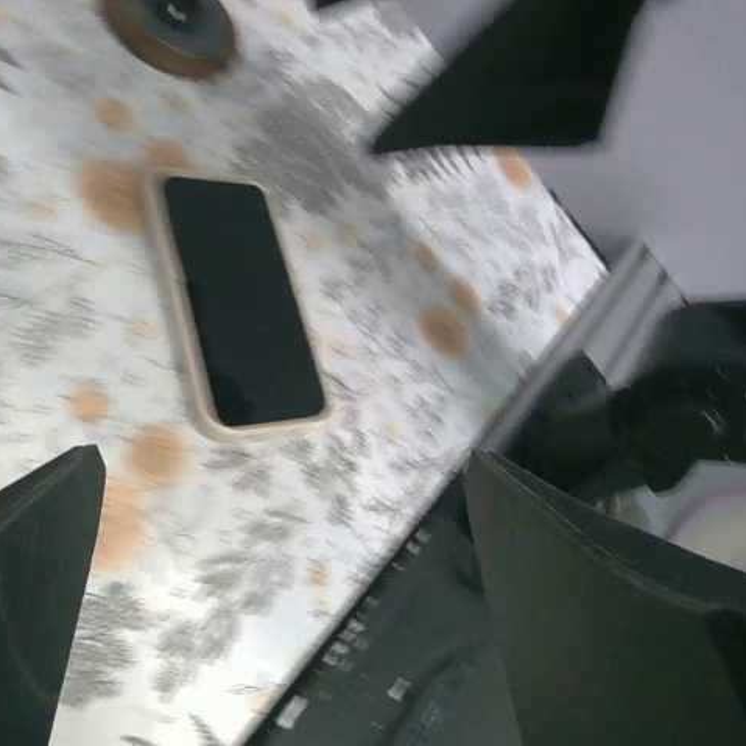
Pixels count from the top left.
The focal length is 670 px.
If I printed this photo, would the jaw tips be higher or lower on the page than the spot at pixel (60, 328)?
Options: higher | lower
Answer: lower
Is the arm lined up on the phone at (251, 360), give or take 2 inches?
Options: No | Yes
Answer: No
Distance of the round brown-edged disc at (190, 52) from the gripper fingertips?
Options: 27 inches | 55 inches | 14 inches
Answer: 14 inches
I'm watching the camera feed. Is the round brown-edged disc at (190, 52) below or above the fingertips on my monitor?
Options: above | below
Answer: above
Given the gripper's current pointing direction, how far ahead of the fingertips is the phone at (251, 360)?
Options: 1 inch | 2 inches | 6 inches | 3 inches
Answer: 6 inches
